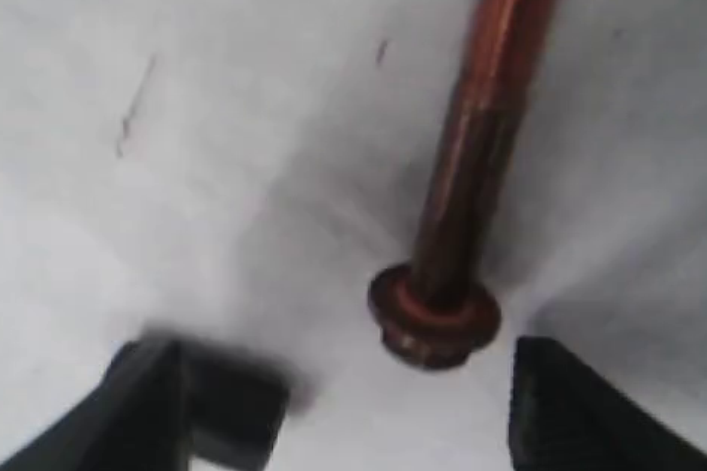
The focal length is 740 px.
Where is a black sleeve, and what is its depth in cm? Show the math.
Position in the image: (236, 414)
Edge pixels: (205, 460), (241, 353)
Size in the image = sqrt((241 - 205)^2 + (460 - 353)^2) = 113 px
True size ≈ 2.2 cm
Distance = focal length * true size / size in the image = 740 * 2.2 / 113 = 14.4 cm
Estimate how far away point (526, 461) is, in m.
0.111
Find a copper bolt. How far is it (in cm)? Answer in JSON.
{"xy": [467, 176], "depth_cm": 10.7}
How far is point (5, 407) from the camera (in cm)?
18.5
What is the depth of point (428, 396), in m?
0.147
